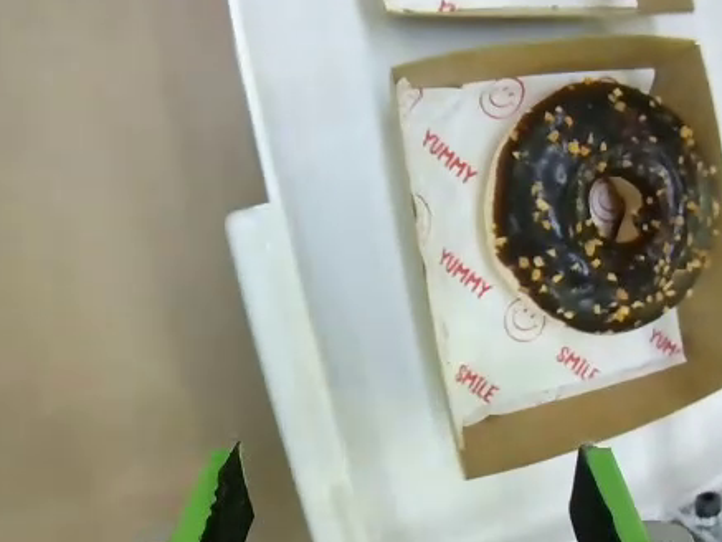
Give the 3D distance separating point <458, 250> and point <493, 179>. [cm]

Straight line: 3.1 cm.

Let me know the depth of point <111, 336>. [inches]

About 8.3 in from the camera.

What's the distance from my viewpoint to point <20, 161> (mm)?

I'd say 200 mm.

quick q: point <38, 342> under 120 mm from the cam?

No

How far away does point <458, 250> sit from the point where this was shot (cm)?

22.1 cm or so.

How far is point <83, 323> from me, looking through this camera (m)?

That's 0.210 m.

